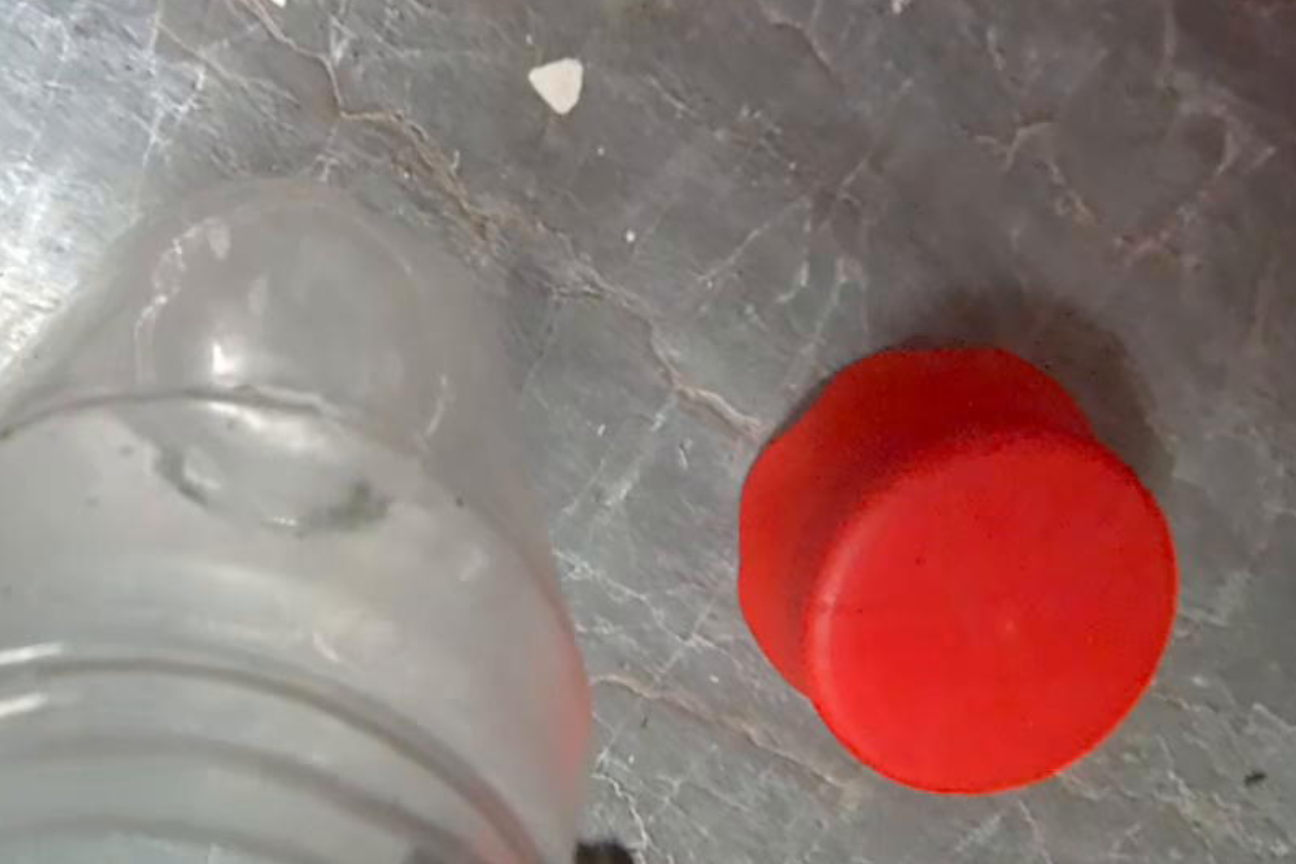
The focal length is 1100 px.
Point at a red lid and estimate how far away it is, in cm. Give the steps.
Location: (953, 540)
Edges: (809, 696), (1099, 444)
Span in the image = sqrt((1099 - 809)**2 + (696 - 444)**2) = 384 px
Physical span ~ 6.1 cm
Depth = focal length * physical span / span in the image = 1100 * 6.1 / 384 = 17.5 cm
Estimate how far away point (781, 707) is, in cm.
22.1
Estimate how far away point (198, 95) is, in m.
0.181
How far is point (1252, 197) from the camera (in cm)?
19.9
